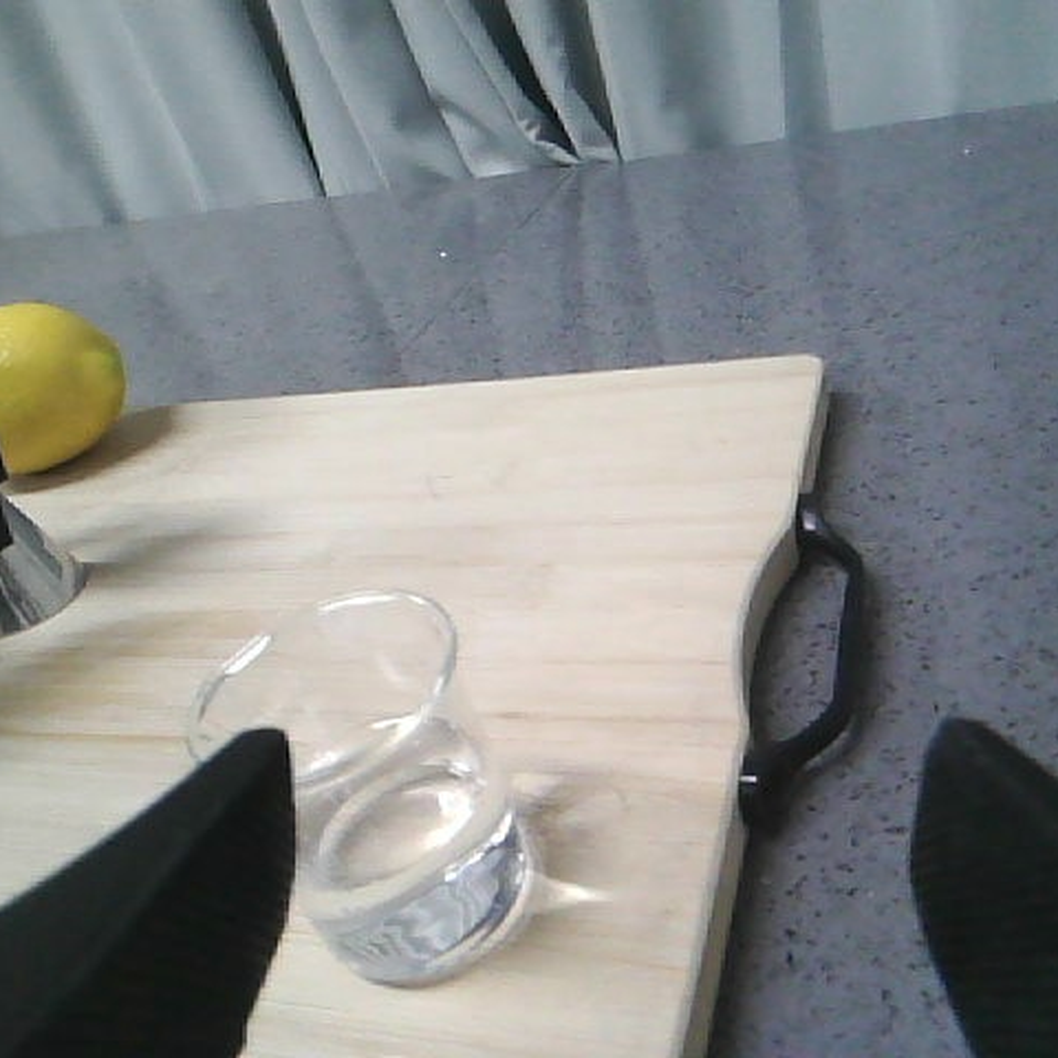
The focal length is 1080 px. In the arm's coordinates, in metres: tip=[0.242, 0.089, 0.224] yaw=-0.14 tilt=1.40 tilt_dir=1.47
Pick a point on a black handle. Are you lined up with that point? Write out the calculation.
Black handle: at (772, 765)
Where the gripper would land if lowered straight down: below the picture
Error right in the picture ~ 0.011 m
Error up in the picture ~ 0.086 m
Picture right, in the arm's axes = (cos(yaw), sin(yaw)) = (cos(-0.14), sin(-0.14)) = (0.990, -0.140)
Picture up, in the arm's axes = (-sin(yaw), cos(yaw)) = (0.140, 0.990)
Move = error right * picture right + error up * picture up = 0.011 * (0.990, -0.140) + 0.086 * (0.140, 0.990) = (0.023, 0.084) m
Goal = tip + move = (0.242, 0.089) + (0.023, 0.084) = (0.265, 0.173) m
Length of the move = sqrt(0.023**2 + 0.084**2) = 0.087 m
Lined up (within 0.02 m)? 0.087 >= 0.02, so no
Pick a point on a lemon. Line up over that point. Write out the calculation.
Lemon: at (31, 369)
Where the gripper would land if lowered straight down: below the picture
Error right in the picture ~ -0.226 m
Error up in the picture ~ 0.294 m
Picture right, in the arm's axes = (cos(yaw), sin(yaw)) = (cos(-0.14), sin(-0.14)) = (0.990, -0.140)
Picture up, in the arm's axes = (-sin(yaw), cos(yaw)) = (0.140, 0.990)
Move = error right * picture right + error up * picture up = -0.226 * (0.990, -0.140) + 0.294 * (0.140, 0.990) = (-0.183, 0.323) m
Goal = tip + move = (0.242, 0.089) + (-0.183, 0.323) = (0.059, 0.412) m
Length of the move = sqrt((-0.183)**2 + 0.323**2) = 0.371 m
Lined up already (within 0.02 m)? 0.371 >= 0.02, so no
